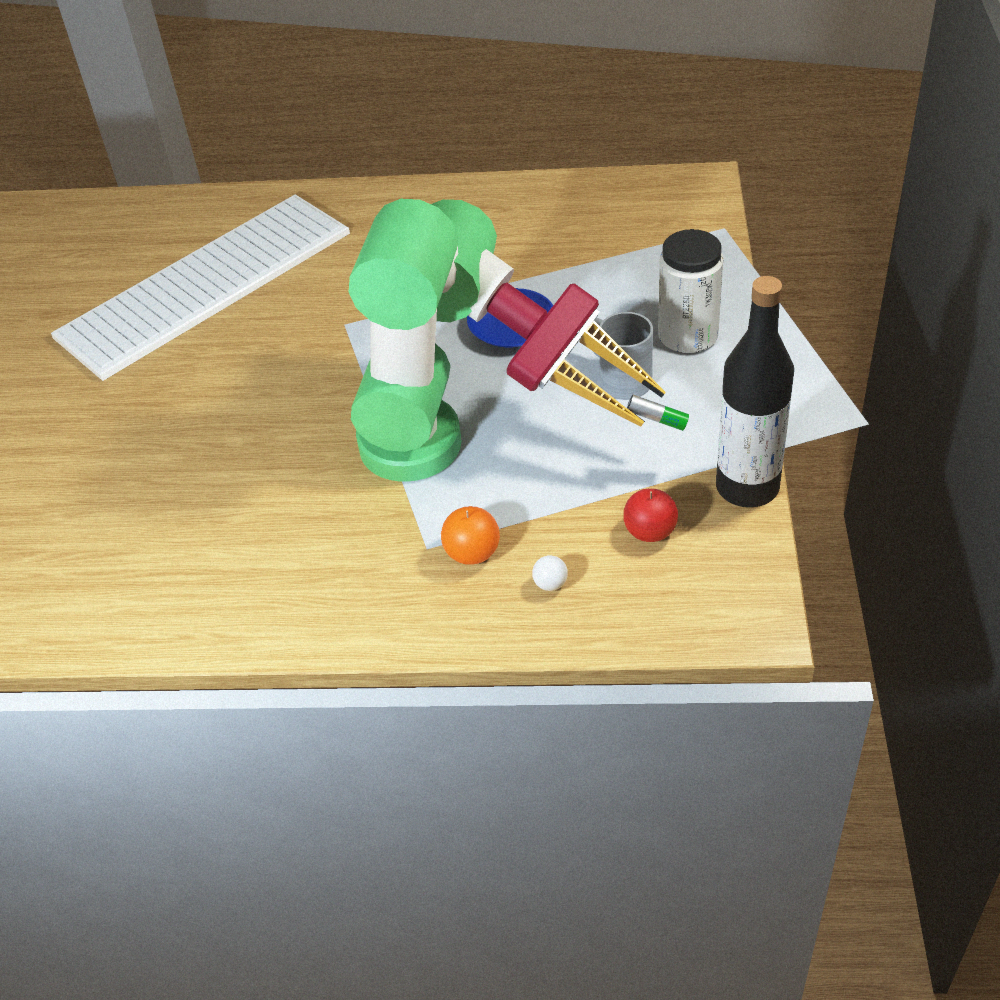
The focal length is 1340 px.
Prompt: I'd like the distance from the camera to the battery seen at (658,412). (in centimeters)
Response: Roughly 155 centimeters.

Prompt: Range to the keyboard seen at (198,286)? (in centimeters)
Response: Roughly 191 centimeters.

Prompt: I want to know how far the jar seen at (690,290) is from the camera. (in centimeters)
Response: Roughly 168 centimeters.

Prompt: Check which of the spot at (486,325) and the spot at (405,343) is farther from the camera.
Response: The spot at (486,325).

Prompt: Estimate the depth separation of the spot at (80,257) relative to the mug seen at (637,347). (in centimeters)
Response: Roughly 35 centimeters.

